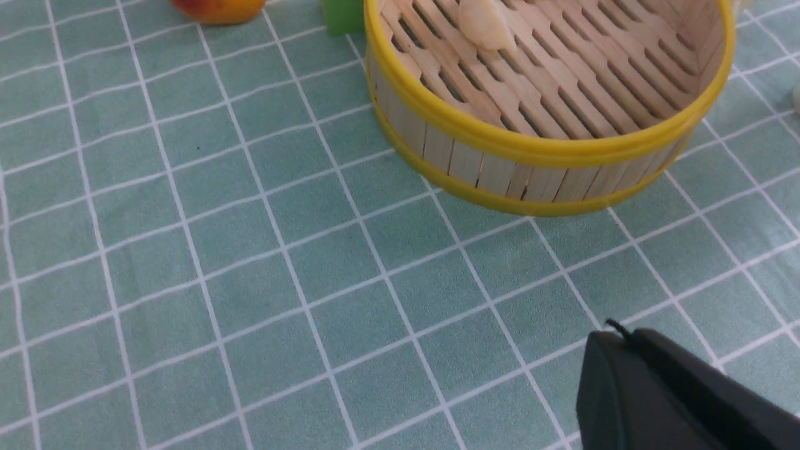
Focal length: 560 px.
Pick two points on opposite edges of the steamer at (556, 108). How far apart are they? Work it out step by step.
Real size ≈ 19.4 cm
Edges: (375, 108), (710, 108)
Apparent size = 710 - 375 = 335 px
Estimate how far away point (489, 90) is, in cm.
35.8
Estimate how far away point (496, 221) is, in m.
0.35
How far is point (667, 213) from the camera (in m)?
0.35
